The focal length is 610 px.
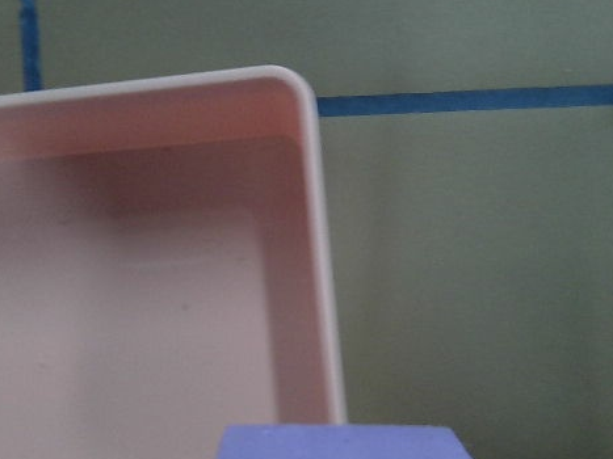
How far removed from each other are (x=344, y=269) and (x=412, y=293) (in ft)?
0.121

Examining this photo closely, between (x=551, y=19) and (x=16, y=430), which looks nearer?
(x=551, y=19)

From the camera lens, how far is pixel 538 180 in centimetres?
30.7

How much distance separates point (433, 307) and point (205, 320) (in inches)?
4.68

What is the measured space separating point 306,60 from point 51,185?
15.0cm

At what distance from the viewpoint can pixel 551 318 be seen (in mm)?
309

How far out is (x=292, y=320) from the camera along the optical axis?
31.6 centimetres

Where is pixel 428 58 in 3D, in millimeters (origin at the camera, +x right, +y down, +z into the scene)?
(61, -86, 308)

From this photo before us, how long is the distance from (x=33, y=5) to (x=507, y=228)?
0.274m

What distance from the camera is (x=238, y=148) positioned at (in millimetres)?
315

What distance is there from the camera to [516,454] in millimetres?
312

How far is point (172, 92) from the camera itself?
219 mm

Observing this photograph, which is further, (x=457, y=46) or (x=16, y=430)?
(x=16, y=430)

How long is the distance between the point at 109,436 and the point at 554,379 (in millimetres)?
235

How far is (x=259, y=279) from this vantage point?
317 millimetres

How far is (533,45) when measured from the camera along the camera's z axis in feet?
1.001

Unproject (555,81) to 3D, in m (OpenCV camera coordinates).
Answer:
(0.123, -0.073, 0.305)

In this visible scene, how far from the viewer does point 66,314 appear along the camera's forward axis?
0.323 m

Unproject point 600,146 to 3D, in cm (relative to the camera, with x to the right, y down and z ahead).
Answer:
(14.5, -4.1, 30.5)

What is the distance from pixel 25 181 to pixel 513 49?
262 mm
